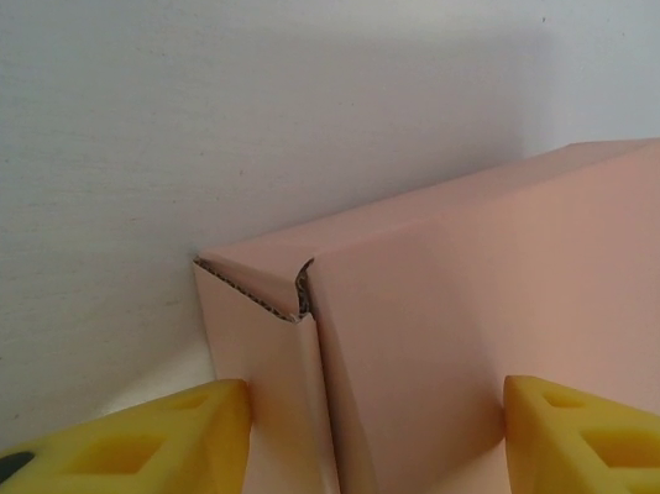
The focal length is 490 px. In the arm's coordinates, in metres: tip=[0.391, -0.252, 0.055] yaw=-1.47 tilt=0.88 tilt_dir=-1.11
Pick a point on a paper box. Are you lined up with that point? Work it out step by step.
Paper box: at (551, 266)
Where the gripper would land if lowered vertically: (364, 403)
Offset right in the picture ≈ 0.038 m
Offset up in the picture ≈ 0.023 m
Picture right, in the arm's axes = (cos(yaw), sin(yaw)) = (cos(-1.47), sin(-1.47)) = (0.101, -0.995)
Picture up, in the arm's axes = (-sin(yaw), cos(yaw)) = (0.995, 0.101)
Move = offset right × picture right + offset up × picture up = 0.038 × (0.101, -0.995) + 0.023 × (0.995, 0.101) = (0.027, -0.035) m
New position = tip + move = (0.391, -0.252) + (0.027, -0.035) = (0.418, -0.287) m
Length of the move = √(0.027² + (-0.035)²) = 0.044 m
Lined up (within 0.02 m)? 0.044 ≥ 0.02, so no
